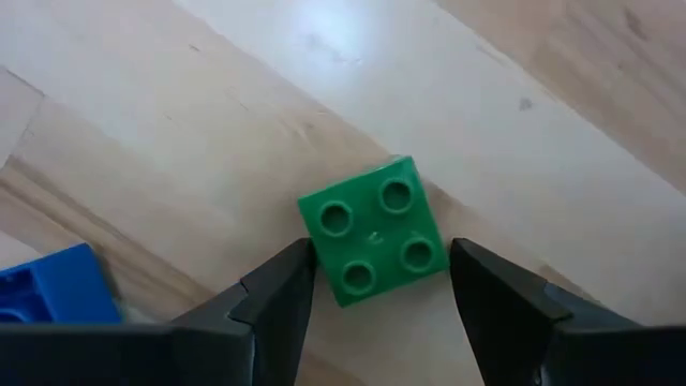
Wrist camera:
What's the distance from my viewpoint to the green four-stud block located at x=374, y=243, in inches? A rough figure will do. 4 in
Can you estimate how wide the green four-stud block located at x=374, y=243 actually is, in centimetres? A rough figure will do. 3 cm
